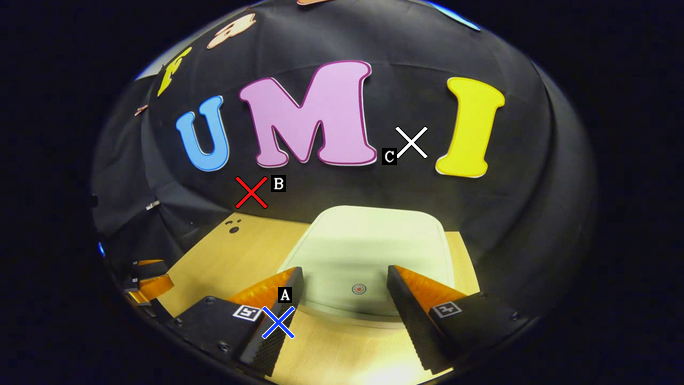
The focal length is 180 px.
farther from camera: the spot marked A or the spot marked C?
I'd go with the spot marked C.
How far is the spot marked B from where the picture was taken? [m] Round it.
Roughly 0.58 metres from the viewpoint.
